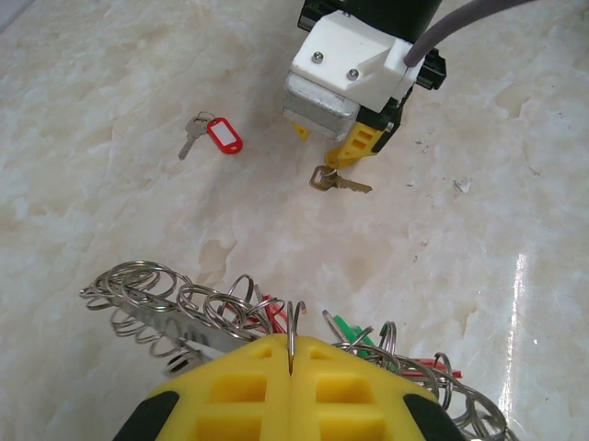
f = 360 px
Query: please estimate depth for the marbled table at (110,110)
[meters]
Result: approx. 0.390 m
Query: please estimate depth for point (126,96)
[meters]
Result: approx. 0.397 m
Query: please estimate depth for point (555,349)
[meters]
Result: approx. 0.237 m
